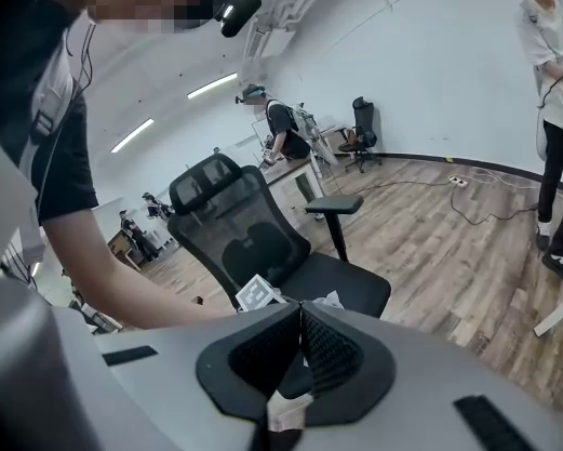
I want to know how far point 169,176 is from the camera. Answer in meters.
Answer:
4.592 m.
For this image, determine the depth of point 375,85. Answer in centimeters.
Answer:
178.2 cm.
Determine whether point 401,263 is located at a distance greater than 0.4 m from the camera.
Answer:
Yep.
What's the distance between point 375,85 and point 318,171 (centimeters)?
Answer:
183.5 cm.
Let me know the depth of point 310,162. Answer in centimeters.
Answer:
124.6 cm.
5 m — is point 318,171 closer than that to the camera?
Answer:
Yep.
